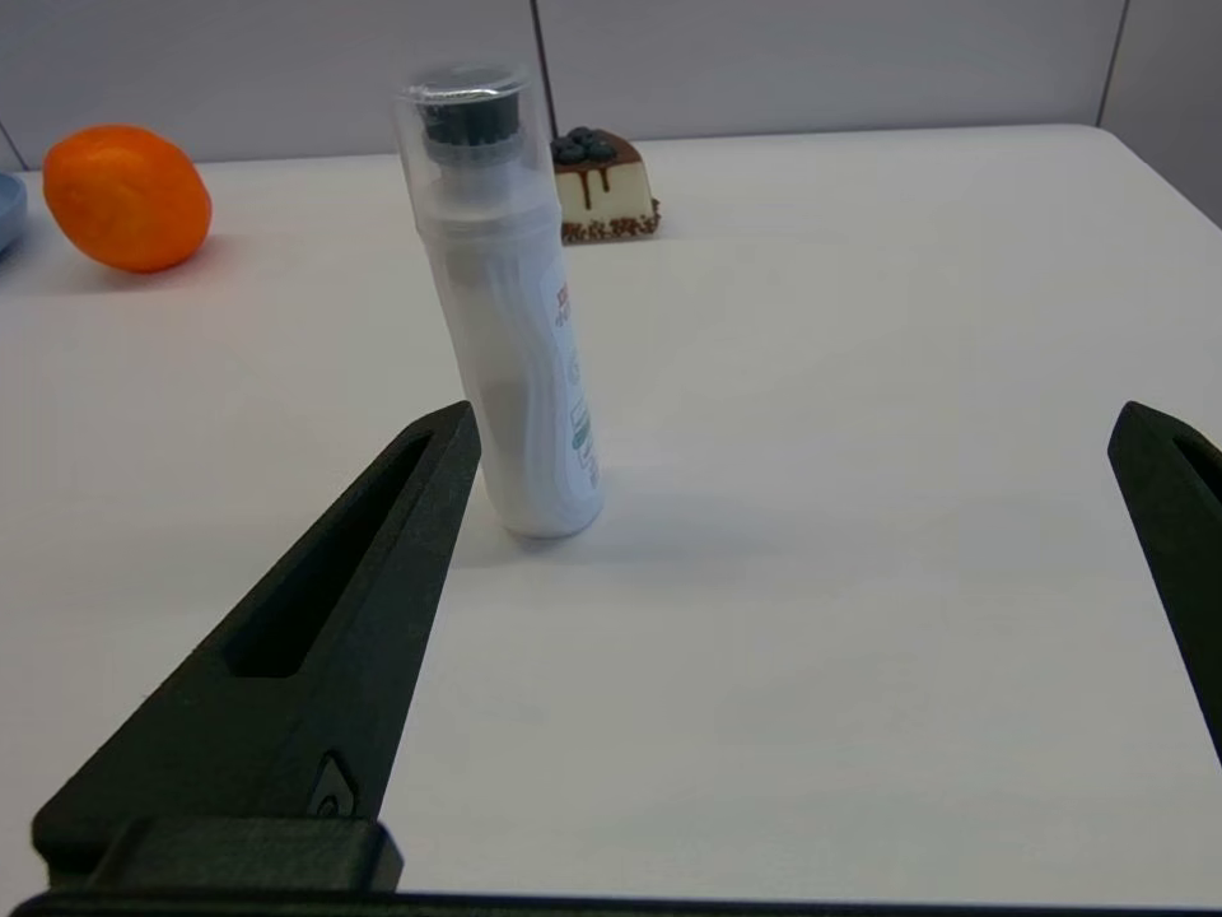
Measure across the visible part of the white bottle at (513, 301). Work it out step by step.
Actual size ~ 3.8 cm
Opposite edges: (444, 318), (567, 288)
Size in the image = sqrt((567 - 444)**2 + (318 - 288)**2) = 127 px
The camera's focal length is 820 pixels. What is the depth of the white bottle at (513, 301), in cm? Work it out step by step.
Depth = focal length * actual size / size in the image = 820 * 3.8 / 127 = 24.5 cm
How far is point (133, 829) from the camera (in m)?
0.065
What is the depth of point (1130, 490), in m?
0.122
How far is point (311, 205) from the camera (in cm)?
56.0
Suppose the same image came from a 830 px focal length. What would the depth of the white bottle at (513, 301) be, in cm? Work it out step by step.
Depth = focal length * actual size / size in the image = 830 * 3.8 / 127 = 24.8 cm
